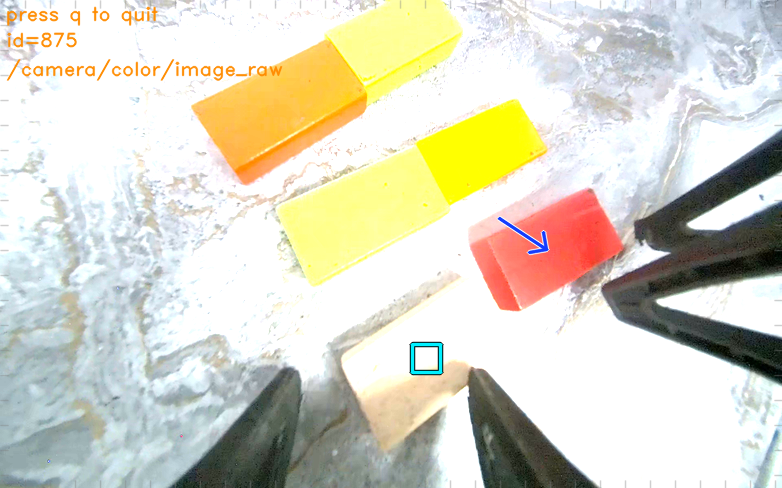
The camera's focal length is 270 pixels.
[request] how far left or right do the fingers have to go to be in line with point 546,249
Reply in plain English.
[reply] Approximately 6 centimeters to the right.
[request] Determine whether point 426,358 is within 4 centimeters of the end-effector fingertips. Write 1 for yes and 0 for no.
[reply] 1
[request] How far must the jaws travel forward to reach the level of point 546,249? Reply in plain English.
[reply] Around 3 centimeters to go.
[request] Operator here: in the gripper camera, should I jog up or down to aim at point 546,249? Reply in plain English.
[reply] It has to go up to point at point 546,249.
